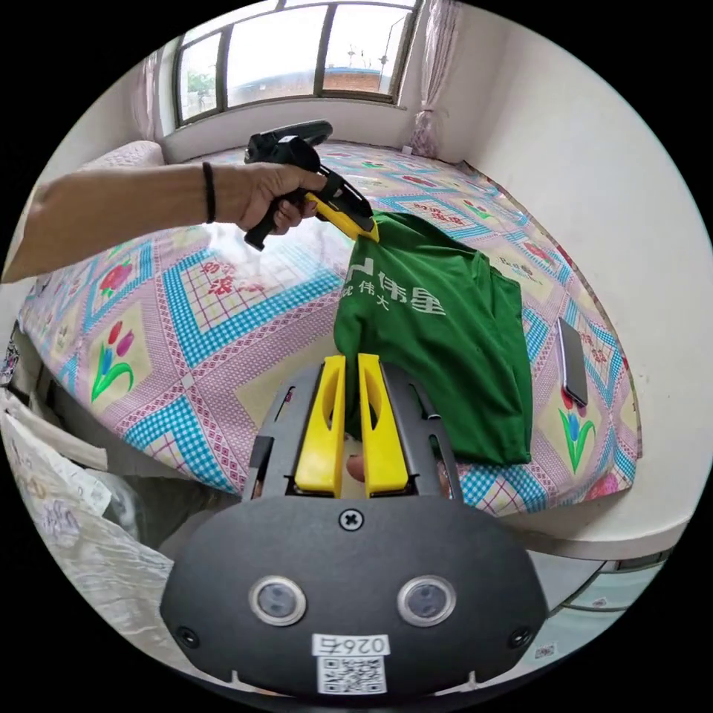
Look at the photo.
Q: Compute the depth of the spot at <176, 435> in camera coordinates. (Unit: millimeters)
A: The camera is 182mm from the spot at <176, 435>.
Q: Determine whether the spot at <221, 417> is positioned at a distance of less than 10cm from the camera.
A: nope
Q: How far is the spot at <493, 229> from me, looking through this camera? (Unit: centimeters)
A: Roughly 50.4cm from the viewpoint.
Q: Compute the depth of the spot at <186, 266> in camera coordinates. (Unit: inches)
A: Depth: 11.7in.
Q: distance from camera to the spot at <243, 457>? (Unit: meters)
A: Somewhere near 0.187m.
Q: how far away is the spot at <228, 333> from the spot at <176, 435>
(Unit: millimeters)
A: They're about 145mm apart.
